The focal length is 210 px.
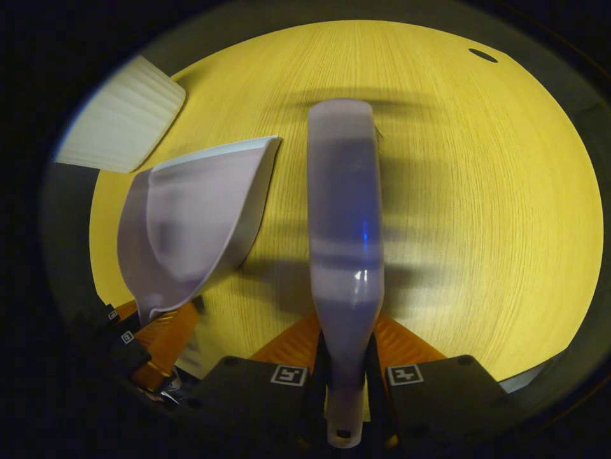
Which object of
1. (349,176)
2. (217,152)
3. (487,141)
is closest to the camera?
(349,176)

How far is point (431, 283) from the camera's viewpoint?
0.141 m

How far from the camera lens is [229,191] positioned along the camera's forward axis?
0.199 meters

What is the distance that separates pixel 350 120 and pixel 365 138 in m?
0.014

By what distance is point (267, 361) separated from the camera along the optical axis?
81 mm

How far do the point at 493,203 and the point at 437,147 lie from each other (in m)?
0.081

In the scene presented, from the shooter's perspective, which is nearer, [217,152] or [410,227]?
[410,227]

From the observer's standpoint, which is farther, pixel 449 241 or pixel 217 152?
pixel 217 152

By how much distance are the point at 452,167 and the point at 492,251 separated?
9.7 centimetres

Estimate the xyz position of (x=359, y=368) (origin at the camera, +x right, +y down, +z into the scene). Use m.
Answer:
(0.027, 0.092, 0.089)

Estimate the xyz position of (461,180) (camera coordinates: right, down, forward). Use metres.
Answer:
(0.136, -0.052, 0.137)

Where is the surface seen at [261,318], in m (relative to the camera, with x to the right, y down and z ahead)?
(-0.048, 0.101, 0.186)

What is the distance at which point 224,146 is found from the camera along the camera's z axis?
20.7 cm

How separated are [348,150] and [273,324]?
0.185 m

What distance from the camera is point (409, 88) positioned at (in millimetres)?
148

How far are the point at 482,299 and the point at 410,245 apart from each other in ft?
0.331

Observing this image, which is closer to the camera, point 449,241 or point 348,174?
point 348,174

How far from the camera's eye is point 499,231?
0.401ft

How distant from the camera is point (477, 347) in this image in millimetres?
117

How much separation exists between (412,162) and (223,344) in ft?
1.011

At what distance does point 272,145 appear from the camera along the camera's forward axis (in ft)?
0.568

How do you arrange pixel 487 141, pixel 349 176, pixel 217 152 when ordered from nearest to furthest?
1. pixel 349 176
2. pixel 487 141
3. pixel 217 152

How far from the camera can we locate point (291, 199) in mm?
179
